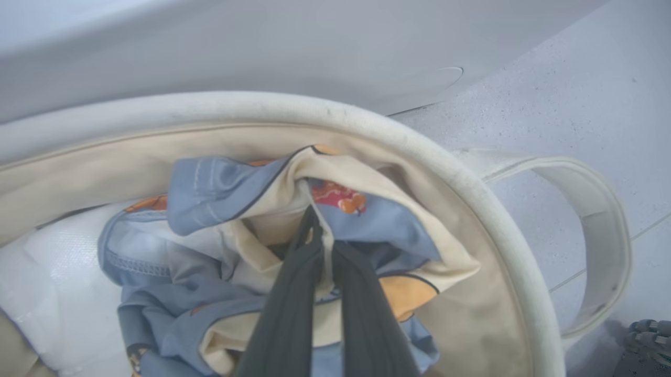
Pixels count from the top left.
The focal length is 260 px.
Can you tell how far pixel column 495, row 142 is from the camera?
Answer:
37.8 cm
What's the range from the camera to pixel column 593, row 361?
Answer:
36.1 cm
How far back from the lens is pixel column 580, row 294?
Answer:
37.2 cm
Under 20 cm from the camera, pixel column 461, row 140? (Y/N)
Answer:
N
how far pixel column 495, row 142 from pixel column 593, row 361
Answer:
36.7 cm
